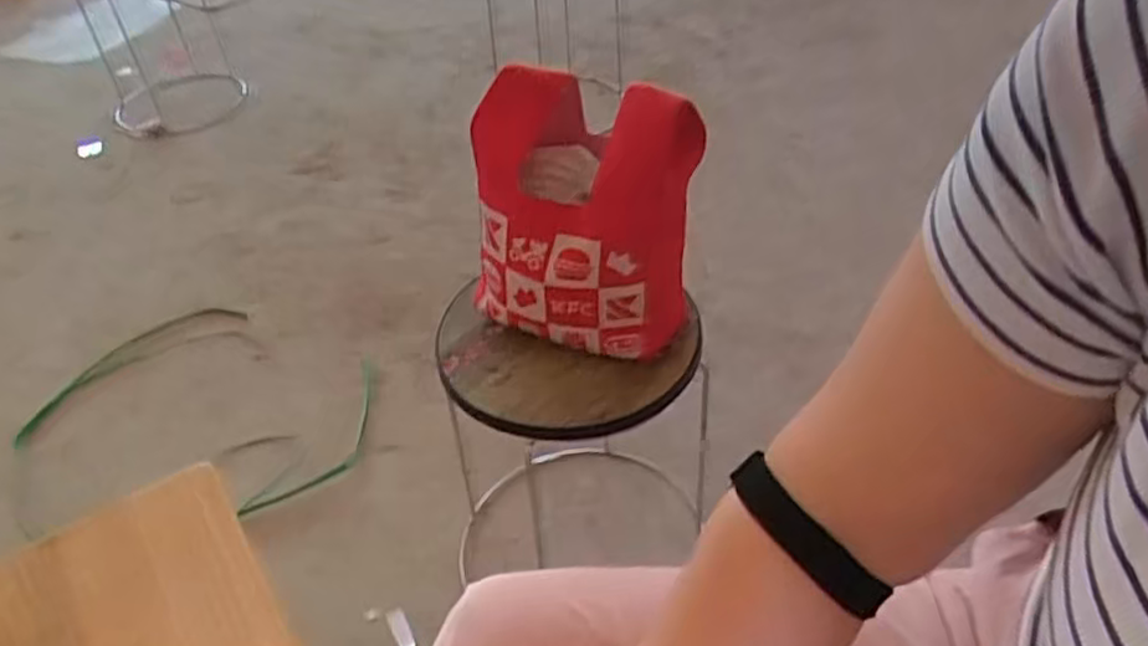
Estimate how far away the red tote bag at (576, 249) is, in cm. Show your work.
Edges: (572, 74), (574, 348)
Actual size ~ 26.5 cm
Size in the image = sqrt((574 - 572)**2 + (348 - 74)**2) = 274 px
Focal length ~ 820 px
Depth = focal length * actual size / size in the image = 820 * 26.5 / 274 = 79.3 cm
